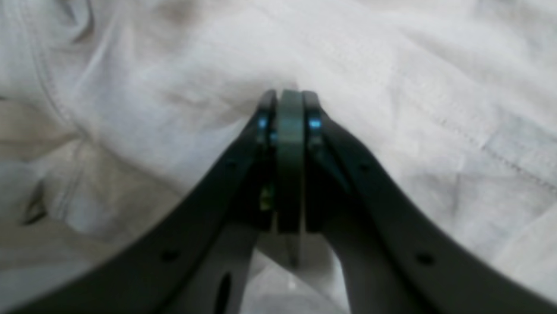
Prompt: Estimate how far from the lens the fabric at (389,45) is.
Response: Approx. 4.4 inches.

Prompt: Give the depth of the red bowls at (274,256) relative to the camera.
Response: I can't spot any red bowls.

